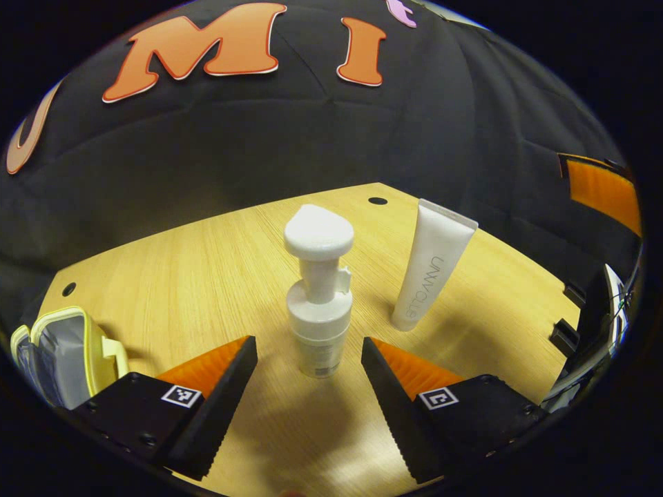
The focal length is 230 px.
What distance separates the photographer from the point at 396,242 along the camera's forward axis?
16.38 inches

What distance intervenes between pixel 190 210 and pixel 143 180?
15.3 centimetres

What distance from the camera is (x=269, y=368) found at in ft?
0.654

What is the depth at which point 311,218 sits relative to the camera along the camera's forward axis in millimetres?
102

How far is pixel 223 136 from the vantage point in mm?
389

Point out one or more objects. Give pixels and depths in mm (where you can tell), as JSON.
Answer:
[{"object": "white pump bottle", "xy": [319, 293], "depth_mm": 112}, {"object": "small yellow-edged suitcase", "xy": [66, 344]}, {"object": "white tube", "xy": [433, 266], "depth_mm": 169}, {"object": "wooden table", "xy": [201, 277], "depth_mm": 310}]

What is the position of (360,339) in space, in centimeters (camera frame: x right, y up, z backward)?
(3.5, -12.0, -23.7)

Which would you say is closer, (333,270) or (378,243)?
(333,270)

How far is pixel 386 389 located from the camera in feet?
0.296

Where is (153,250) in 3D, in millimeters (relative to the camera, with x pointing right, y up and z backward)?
(-383, -3, -366)

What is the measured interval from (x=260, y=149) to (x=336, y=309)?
502mm

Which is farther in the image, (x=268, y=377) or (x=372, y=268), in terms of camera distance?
(x=372, y=268)

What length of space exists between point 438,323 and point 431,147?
580 mm

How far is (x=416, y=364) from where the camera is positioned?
0.103 metres

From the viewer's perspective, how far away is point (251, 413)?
148 mm

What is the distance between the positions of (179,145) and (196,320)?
1.304ft

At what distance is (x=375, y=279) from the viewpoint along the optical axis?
0.327 metres
